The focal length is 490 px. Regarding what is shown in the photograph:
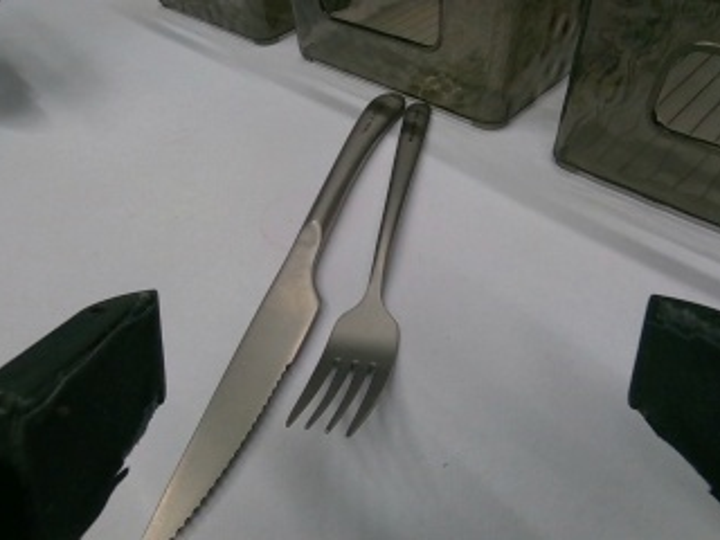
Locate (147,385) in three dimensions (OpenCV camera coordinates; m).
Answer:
(-0.033, 0.018, 0.074)

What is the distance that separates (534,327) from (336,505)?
0.084 meters

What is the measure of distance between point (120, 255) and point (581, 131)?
19.8 cm

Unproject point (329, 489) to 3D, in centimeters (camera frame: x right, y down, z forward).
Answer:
(-0.8, 6.1, 13.5)

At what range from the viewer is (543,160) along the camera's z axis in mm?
219

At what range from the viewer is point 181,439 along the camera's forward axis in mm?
148

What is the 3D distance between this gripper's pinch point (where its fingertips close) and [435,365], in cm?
5.4

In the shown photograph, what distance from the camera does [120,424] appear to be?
0.068 meters

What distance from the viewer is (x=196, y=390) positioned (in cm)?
15.9

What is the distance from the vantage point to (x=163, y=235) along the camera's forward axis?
0.212 metres

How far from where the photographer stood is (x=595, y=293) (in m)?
0.170

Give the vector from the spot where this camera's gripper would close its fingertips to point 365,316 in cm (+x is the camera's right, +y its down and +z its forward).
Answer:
(-0.4, 1.0, 5.9)

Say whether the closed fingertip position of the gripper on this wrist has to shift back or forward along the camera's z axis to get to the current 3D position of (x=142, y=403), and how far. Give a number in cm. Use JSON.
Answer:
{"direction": "back", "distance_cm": 3.9}

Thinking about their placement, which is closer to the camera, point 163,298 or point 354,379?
point 354,379

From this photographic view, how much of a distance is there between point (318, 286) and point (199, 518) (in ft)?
0.280

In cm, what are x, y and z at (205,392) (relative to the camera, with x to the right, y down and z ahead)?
(-5.0, 4.0, 15.8)

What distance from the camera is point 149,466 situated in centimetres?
14.3

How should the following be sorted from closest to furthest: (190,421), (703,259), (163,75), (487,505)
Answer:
1. (487,505)
2. (190,421)
3. (703,259)
4. (163,75)

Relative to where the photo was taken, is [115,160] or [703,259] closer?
[703,259]

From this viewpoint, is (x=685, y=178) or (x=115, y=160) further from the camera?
(x=115, y=160)

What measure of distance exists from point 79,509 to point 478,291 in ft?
0.461

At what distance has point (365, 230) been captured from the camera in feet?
0.659

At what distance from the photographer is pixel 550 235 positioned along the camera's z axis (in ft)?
0.622

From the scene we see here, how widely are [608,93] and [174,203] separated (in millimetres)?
186

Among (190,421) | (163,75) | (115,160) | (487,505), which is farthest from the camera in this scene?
(163,75)

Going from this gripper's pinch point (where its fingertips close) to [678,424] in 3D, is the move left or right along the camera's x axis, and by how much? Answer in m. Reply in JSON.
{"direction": "right", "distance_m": 0.046}

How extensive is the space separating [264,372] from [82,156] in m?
0.184
